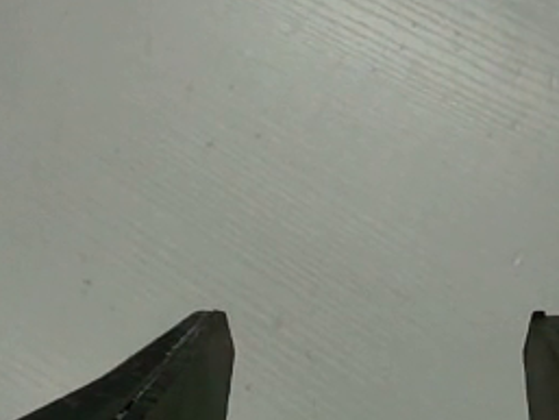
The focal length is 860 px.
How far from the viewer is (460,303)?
0.308 meters

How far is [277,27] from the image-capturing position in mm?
345

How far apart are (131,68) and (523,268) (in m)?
0.176

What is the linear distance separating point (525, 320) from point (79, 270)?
6.86 inches

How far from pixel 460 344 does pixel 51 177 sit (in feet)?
0.582

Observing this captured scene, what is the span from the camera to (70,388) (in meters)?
0.342

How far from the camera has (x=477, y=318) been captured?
1.003 feet

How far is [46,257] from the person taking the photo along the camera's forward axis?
1.162 feet

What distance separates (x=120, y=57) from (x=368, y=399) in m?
0.171

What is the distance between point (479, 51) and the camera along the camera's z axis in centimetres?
32.1

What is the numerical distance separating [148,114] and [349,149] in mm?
84

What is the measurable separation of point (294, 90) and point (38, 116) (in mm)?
109

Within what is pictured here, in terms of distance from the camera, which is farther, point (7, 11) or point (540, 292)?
point (7, 11)

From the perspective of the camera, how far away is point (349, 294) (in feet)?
1.048

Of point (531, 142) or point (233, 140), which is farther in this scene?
point (233, 140)

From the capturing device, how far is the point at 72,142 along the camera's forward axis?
0.360 m

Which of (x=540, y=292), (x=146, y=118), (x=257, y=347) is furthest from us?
(x=146, y=118)

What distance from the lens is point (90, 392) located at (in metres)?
0.107

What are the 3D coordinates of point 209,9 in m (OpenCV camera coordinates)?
(-0.027, -0.081, 0.354)

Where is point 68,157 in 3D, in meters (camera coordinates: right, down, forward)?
(-0.085, -0.021, 0.359)

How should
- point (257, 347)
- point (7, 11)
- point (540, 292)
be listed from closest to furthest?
point (540, 292) → point (257, 347) → point (7, 11)

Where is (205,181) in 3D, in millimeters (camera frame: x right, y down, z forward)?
(-28, -11, 342)
